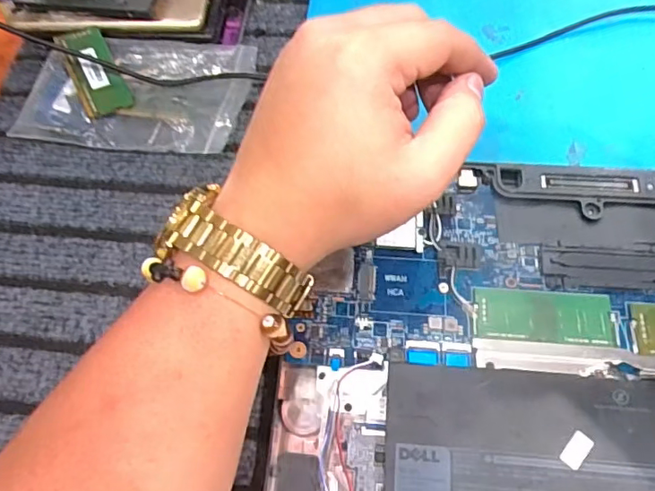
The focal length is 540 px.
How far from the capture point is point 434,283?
297mm

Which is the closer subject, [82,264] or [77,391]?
[77,391]

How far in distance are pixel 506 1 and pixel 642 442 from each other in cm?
31.7

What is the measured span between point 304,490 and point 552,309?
0.510 ft

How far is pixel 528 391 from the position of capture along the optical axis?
26.6cm

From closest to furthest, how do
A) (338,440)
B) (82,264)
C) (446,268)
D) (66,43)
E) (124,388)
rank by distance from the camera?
(124,388) → (338,440) → (446,268) → (82,264) → (66,43)

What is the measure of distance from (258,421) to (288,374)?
0.030 m

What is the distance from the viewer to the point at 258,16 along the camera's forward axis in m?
0.417

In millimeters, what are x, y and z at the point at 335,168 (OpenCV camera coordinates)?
(3, -31, 218)

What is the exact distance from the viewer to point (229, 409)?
0.226m

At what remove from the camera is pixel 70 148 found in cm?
36.9

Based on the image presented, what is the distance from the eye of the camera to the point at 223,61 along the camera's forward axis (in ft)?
1.253

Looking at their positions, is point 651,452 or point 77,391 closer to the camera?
point 77,391

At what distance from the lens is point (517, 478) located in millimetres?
247

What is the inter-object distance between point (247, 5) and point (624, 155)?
292mm

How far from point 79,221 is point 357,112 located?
21.6 cm

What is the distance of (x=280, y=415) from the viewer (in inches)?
10.77

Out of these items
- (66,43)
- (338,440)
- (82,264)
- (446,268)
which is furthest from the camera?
(66,43)

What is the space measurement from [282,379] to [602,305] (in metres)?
0.171

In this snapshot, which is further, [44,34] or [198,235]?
[44,34]

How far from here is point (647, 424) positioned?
0.254 meters

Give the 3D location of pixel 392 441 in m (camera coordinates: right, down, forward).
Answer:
(0.031, 0.093, 0.259)

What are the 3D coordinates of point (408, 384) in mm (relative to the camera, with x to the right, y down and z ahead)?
(40, 69, 271)
